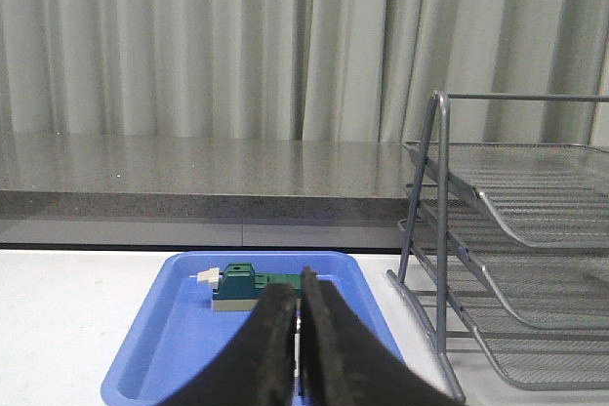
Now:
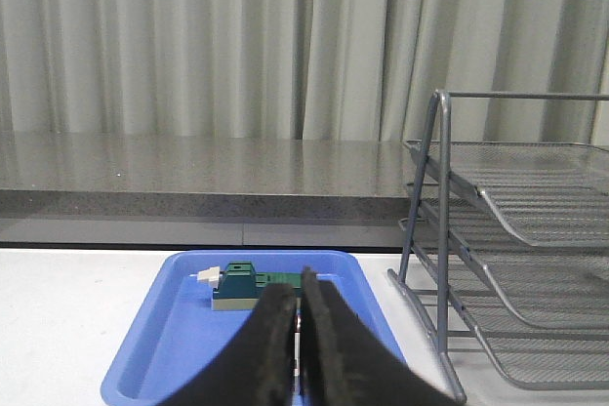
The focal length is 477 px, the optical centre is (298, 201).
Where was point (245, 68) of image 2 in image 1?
[245, 70]
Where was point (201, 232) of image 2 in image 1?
[201, 233]
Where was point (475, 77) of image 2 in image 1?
[475, 79]
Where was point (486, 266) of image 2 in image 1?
[484, 267]
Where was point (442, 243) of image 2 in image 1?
[441, 244]
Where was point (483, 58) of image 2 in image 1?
[482, 59]
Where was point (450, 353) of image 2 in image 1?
[449, 354]
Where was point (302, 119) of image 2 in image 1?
[301, 120]
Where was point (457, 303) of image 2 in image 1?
[455, 303]
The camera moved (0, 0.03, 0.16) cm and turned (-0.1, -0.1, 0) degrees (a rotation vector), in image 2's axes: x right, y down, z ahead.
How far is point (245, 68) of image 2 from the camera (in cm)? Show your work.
In image 1: (245, 70)
Lens distortion: small
Corrected for the turn = (245, 70) rotated by (0.1, 0.1, 0) degrees = (246, 69)
Disparity in x = 246 - 245 = 1 px, too small to triangulate
Depth by eye ~ 123.7 cm
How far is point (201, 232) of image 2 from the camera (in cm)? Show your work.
In image 1: (201, 233)
Lens distortion: small
Corrected for the turn = (201, 233) rotated by (0.1, 0.1, 0) degrees = (202, 232)
Disparity in x = 202 - 201 = 1 px, too small to triangulate
Depth by eye ~ 75.6 cm
